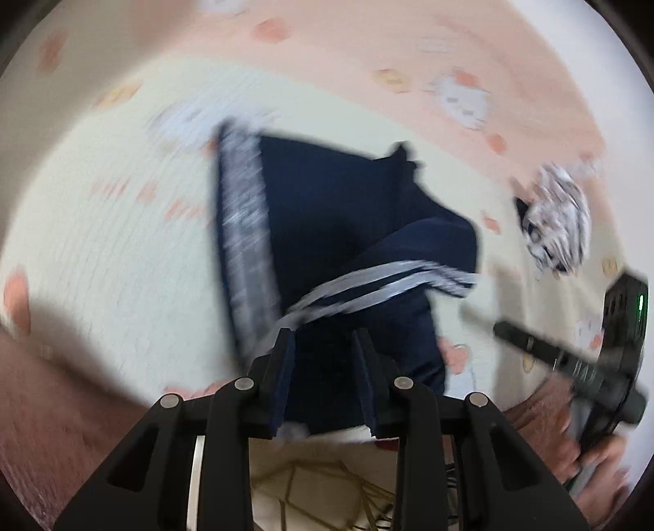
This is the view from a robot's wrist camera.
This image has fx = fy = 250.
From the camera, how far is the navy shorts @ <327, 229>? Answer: 206 millimetres or so.
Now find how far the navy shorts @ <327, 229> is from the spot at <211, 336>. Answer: It comes to 123 millimetres.
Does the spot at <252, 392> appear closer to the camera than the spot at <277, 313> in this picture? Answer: Yep
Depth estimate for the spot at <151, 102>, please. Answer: Roughly 187 millimetres from the viewpoint.
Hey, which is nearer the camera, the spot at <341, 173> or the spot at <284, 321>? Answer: The spot at <284, 321> is the nearer one.
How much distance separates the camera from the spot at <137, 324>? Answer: 129 millimetres or so.
